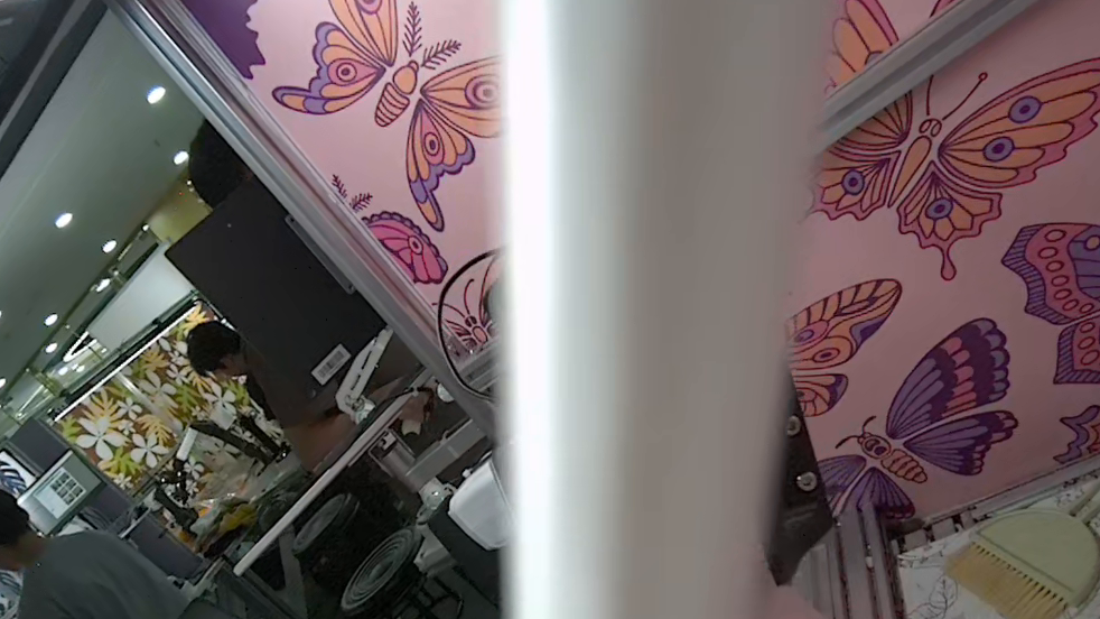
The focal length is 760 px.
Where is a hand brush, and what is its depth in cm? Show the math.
Position in the image: (1027, 563)
Opposite edges: (1024, 509), (1088, 598)
Apparent size = sqrt((1088 - 1024)^2 + (598 - 509)^2) = 110 px
True size: about 9.9 cm
Depth = focal length * true size / apparent size = 760 * 9.9 / 110 = 68.4 cm
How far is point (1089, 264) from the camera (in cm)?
66.6
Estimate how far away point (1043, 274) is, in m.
0.679
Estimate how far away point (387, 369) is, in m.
0.982
